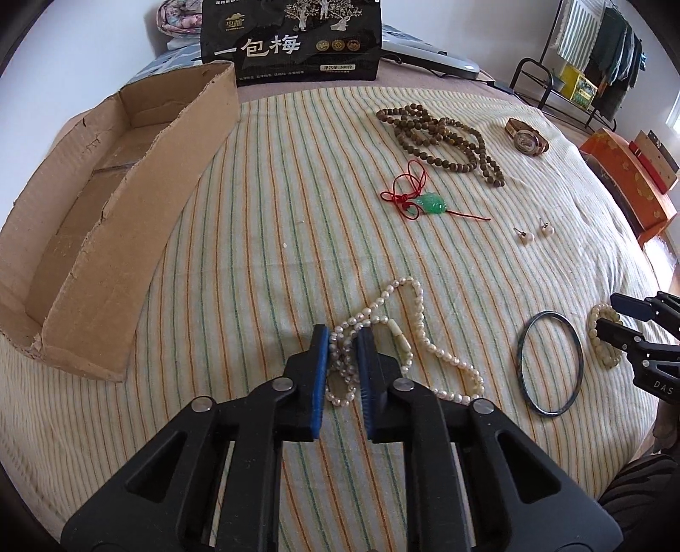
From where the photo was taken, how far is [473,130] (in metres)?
0.223

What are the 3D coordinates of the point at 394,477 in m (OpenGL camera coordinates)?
(0.025, -0.096, -0.090)

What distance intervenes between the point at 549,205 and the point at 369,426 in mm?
254

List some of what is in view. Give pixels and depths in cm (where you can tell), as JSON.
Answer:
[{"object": "green pendant", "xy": [432, 205], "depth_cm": 16.5}, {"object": "pearl necklace", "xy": [425, 340]}, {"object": "black snack bag", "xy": [293, 43]}, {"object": "cardboard box", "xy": [106, 212]}]

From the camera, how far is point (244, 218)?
152mm

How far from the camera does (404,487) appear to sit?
87 millimetres

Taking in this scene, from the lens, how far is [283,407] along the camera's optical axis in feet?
0.228

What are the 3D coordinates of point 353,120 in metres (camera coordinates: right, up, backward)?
(0.012, 0.138, -0.218)

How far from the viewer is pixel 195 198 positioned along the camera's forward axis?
160mm

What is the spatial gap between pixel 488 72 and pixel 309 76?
2036 millimetres

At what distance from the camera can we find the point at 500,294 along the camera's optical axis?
139mm

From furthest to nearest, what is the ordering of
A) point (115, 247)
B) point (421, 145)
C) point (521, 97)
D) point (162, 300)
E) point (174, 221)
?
point (521, 97) → point (421, 145) → point (174, 221) → point (162, 300) → point (115, 247)

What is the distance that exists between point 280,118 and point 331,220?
0.138 meters

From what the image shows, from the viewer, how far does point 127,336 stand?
3.99 inches

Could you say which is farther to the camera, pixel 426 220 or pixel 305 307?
pixel 426 220

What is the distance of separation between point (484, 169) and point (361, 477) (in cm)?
23.6

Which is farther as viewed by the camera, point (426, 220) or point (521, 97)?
point (521, 97)

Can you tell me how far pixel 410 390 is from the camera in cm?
7.3
